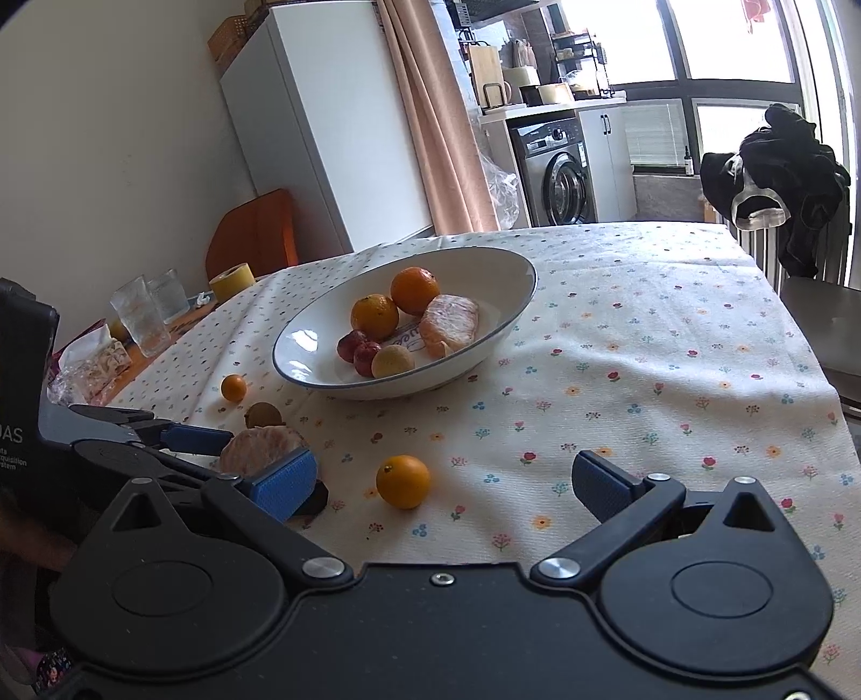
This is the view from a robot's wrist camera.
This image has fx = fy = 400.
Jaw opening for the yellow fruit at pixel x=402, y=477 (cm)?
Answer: About 2.5cm
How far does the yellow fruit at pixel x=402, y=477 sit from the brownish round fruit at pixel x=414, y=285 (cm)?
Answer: About 18.5cm
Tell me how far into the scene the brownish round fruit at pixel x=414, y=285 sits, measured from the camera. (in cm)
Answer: About 32.3cm
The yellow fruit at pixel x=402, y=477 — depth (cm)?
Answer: About 17.7cm
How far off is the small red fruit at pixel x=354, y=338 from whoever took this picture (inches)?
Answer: About 11.6in
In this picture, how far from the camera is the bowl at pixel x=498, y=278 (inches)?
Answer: About 12.6in
